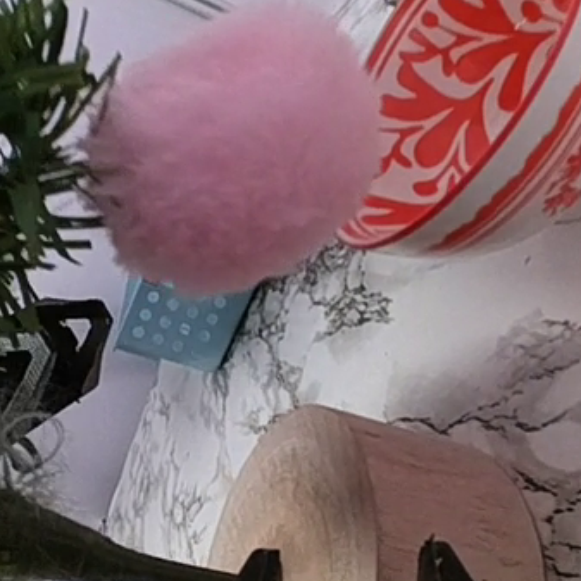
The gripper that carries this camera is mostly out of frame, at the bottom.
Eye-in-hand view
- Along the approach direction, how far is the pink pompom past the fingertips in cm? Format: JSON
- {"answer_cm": 3.4}
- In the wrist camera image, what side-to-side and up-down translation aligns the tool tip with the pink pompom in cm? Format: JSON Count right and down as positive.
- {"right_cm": -2.0, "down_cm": -6.4}
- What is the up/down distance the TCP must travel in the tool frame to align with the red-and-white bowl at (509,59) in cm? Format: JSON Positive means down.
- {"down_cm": -7.0}
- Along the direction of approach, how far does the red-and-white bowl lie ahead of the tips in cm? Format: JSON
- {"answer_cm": 13.8}
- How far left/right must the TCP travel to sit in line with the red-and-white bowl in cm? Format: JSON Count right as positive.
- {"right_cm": 5.5}
